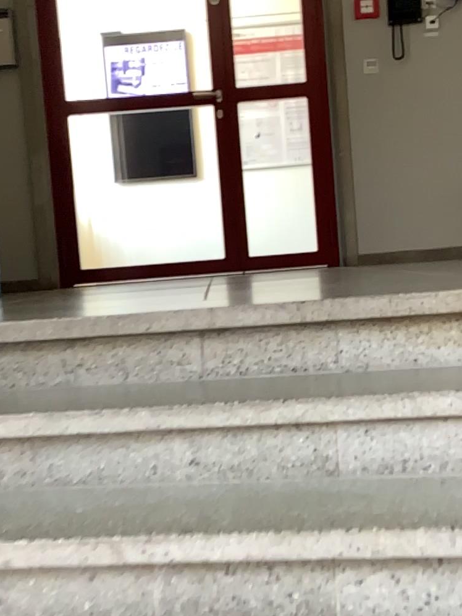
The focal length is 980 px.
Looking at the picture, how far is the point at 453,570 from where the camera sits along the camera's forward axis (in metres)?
1.60

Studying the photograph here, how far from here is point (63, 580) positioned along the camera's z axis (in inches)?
66.7

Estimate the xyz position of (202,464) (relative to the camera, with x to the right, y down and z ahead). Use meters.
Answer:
(-0.05, 0.30, 1.88)

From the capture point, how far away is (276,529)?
1674 mm

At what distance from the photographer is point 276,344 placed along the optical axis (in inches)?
87.0

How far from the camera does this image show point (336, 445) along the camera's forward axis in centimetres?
189

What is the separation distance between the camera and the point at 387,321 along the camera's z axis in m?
2.18

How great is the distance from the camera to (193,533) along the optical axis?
170 cm

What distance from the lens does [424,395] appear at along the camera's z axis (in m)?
1.86

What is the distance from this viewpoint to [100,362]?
2.26 metres

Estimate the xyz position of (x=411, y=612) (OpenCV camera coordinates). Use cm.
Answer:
(29, 49, 157)
